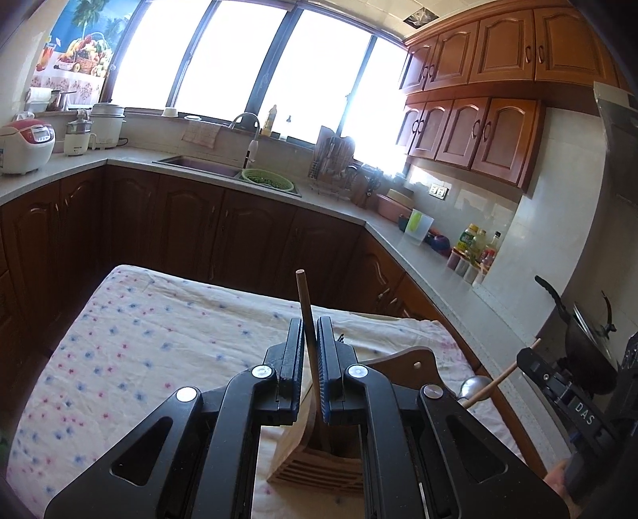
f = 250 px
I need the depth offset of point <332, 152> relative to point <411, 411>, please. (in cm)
131.7 cm

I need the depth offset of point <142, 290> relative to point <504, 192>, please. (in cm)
-48.6 cm

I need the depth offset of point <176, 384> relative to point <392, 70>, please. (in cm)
-122.1 cm

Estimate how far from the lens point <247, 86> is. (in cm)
142.8 cm

